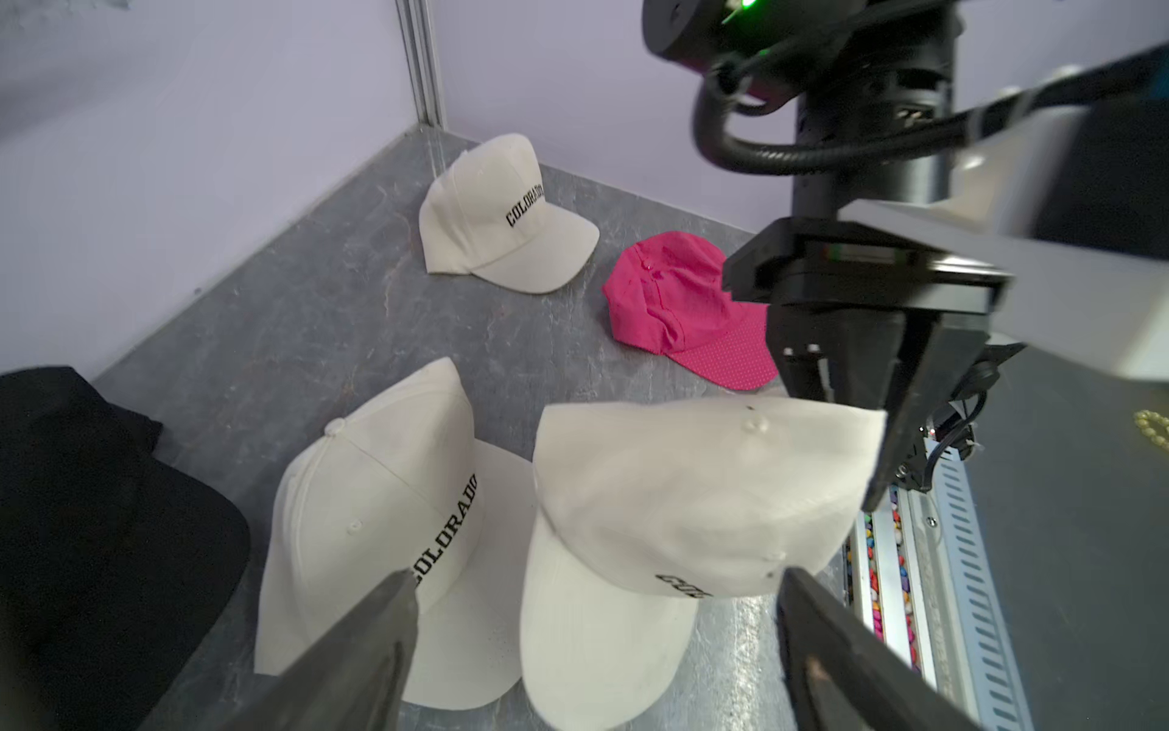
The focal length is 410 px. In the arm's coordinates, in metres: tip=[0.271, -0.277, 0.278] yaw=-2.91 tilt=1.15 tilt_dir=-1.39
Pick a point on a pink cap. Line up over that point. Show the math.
Pink cap: pixel (676, 315)
Going straight down, the gripper lands at: (566, 642)
Error right in the picture: about 0.129 m
Error up in the picture: about 0.324 m
Picture right, in the arm's axes = (cos(yaw), sin(yaw)) = (cos(-2.91), sin(-2.91)) = (-0.973, -0.230)
Picture up, in the arm's axes = (-sin(yaw), cos(yaw)) = (0.230, -0.973)
Move = error right * picture right + error up * picture up = 0.129 * (-0.973, -0.230) + 0.324 * (0.230, -0.973) = (-0.051, -0.345) m
Goal = tip + move = (0.271, -0.277) + (-0.051, -0.345) = (0.220, -0.622) m
Length of the move = sqrt((-0.051)^2 + (-0.345)^2) = 0.349 m
Lined up before the move (within 0.02 m)? 0.349 >= 0.02, so no
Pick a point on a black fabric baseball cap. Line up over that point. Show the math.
Black fabric baseball cap: pixel (123, 541)
Going straight down, the gripper lands at: (566, 642)
Error right in the picture: about -0.299 m
Error up in the picture: about 0.066 m
Picture right, in the arm's axes = (cos(yaw), sin(yaw)) = (cos(-2.91), sin(-2.91)) = (-0.973, -0.230)
Picture up, in the arm's axes = (-sin(yaw), cos(yaw)) = (0.230, -0.973)
Move = error right * picture right + error up * picture up = -0.299 * (-0.973, -0.230) + 0.066 * (0.230, -0.973) = (0.306, 0.005) m
Goal = tip + move = (0.271, -0.277) + (0.306, 0.005) = (0.577, -0.272) m
Length of the move = sqrt(0.306^2 + 0.005^2) = 0.306 m
Lined up before the move (within 0.02 m)? 0.306 >= 0.02, so no
